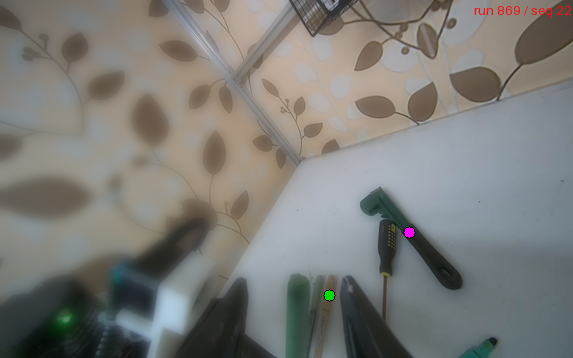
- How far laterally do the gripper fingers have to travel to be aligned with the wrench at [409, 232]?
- Right: 0.196 metres
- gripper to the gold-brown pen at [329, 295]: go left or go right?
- Right
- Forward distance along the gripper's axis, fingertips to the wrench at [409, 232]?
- 0.196 metres
